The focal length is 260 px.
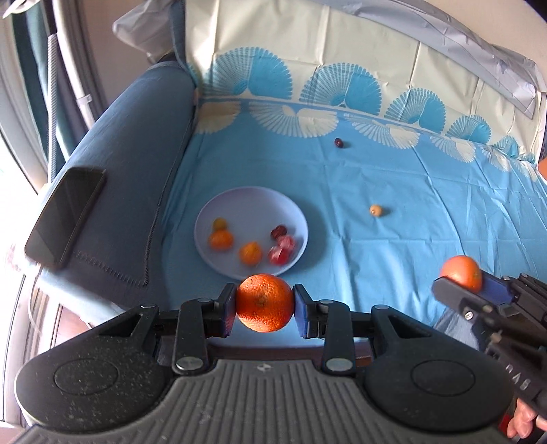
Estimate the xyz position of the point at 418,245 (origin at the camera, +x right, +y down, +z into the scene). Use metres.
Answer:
(0.319, 0.036, 0.466)

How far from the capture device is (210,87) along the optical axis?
0.65 metres

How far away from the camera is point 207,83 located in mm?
634

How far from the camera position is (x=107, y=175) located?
321mm

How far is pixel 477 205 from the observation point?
55.3cm

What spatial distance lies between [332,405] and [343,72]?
808 mm

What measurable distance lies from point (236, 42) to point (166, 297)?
25.91 inches

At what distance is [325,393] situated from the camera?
0.05 meters

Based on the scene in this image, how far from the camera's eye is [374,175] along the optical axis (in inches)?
22.99

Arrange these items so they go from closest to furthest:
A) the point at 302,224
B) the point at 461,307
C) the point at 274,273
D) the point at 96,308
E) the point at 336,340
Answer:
the point at 336,340
the point at 461,307
the point at 96,308
the point at 274,273
the point at 302,224

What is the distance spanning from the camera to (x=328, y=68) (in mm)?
631

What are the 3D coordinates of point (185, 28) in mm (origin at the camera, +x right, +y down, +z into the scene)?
(-229, -568, 533)

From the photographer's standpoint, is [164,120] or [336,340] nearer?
[336,340]

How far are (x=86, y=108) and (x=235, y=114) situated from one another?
507 mm

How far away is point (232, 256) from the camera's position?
16.66 inches

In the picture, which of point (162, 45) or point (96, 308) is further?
point (162, 45)

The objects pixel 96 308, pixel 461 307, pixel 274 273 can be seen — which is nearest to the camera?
pixel 461 307

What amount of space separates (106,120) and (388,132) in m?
0.77

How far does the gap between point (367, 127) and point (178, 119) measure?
54.9cm

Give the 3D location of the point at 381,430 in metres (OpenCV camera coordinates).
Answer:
(0.024, 0.042, 0.036)

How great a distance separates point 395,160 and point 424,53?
1.356 ft

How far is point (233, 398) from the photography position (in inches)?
1.88

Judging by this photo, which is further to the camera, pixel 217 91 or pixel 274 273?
pixel 217 91
